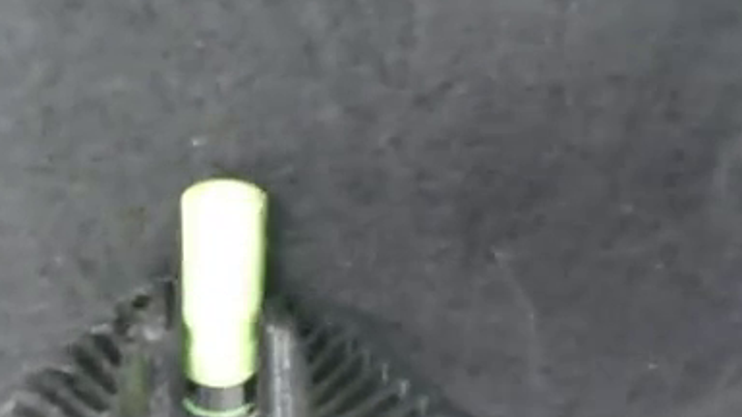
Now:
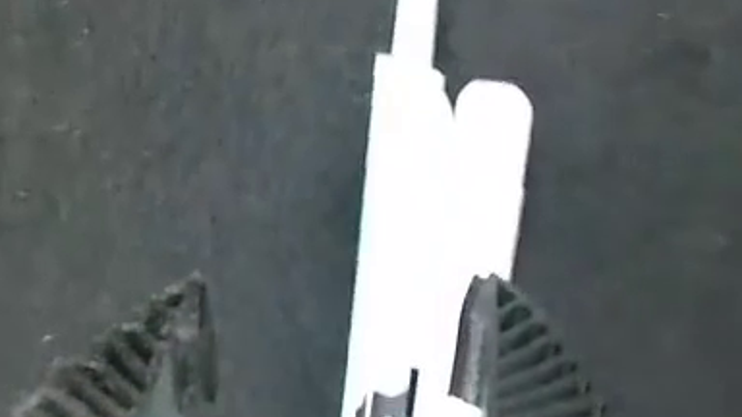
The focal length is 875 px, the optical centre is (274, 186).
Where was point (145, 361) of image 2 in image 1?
on the gripper
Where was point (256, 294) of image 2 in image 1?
out of view
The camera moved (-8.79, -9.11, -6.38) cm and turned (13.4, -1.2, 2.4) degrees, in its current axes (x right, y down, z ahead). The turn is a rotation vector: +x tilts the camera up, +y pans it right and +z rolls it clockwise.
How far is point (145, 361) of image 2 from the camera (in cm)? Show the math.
In image 1: it moves with the camera, so can't triangulate
Depth by eye ≈ 11.0 cm
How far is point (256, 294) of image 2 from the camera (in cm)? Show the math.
In image 1: out of view, so can't triangulate
Depth by eye ≈ 15.0 cm
